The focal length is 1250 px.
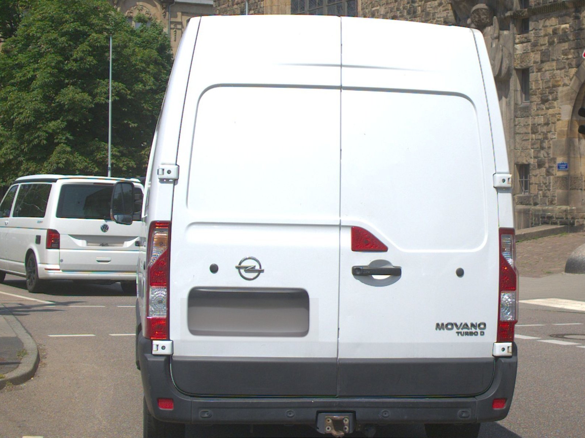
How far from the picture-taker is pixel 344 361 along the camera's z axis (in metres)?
6.26

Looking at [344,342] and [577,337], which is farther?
[577,337]

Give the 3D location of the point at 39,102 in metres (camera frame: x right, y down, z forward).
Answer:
(-10.55, -4.82, 52.36)

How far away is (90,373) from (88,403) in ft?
4.80

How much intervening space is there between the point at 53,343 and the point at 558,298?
10811mm

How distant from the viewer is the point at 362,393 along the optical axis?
6.21 metres

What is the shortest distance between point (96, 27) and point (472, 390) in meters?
48.3

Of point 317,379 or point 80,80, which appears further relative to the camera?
point 80,80

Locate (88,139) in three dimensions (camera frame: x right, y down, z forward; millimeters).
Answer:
(-8659, -3338, 53336)

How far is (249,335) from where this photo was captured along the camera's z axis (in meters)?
6.35

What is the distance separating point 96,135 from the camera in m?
53.5

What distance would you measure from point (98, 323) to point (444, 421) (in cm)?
934

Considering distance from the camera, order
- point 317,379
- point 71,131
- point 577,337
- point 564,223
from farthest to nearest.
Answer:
point 71,131 → point 564,223 → point 577,337 → point 317,379

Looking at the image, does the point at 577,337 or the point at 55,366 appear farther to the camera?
the point at 577,337

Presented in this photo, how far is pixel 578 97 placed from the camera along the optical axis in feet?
111

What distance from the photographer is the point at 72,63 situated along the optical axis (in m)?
52.9

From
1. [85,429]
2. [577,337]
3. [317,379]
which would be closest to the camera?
[317,379]

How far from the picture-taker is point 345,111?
6295mm

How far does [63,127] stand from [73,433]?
45127mm

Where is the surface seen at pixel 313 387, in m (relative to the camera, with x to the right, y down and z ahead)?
(0.11, 0.83, 6.22)

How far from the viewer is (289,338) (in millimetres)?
6262

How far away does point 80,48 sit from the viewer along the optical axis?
5316 centimetres

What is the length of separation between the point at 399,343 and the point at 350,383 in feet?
1.06
